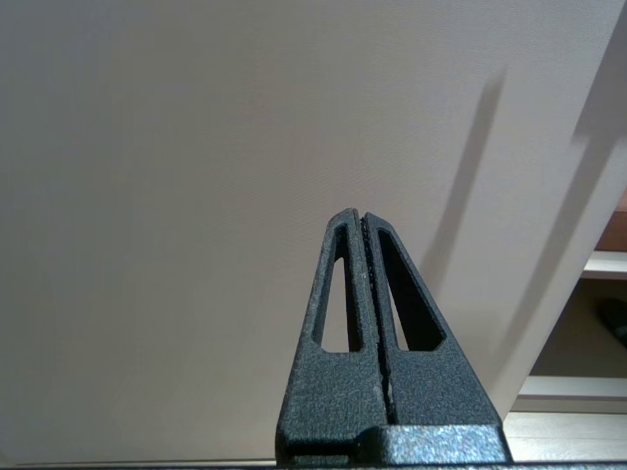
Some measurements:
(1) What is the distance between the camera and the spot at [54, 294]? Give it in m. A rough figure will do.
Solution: 0.59 m
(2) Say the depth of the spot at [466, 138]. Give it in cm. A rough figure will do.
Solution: 48 cm
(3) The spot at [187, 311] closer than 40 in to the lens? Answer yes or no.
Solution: Yes
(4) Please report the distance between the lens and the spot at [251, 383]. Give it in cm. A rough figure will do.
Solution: 70 cm
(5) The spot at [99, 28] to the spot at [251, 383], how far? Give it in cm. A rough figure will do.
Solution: 54 cm
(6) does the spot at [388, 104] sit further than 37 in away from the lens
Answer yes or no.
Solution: No
